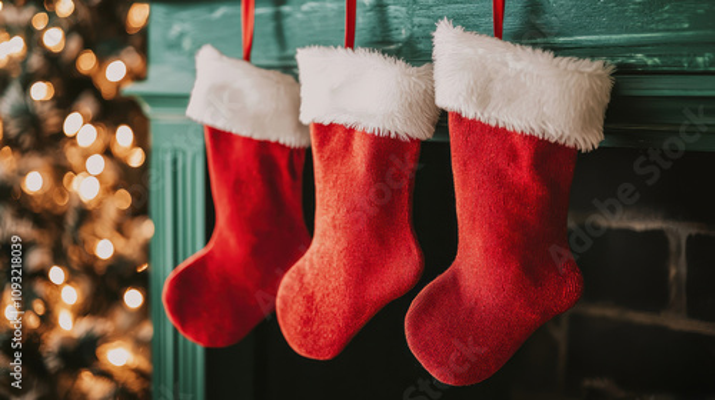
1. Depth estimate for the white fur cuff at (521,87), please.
Close to 109.9 centimeters.
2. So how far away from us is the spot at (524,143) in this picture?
The depth is 112.1 centimeters.
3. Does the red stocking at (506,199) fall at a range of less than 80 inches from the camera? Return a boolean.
true
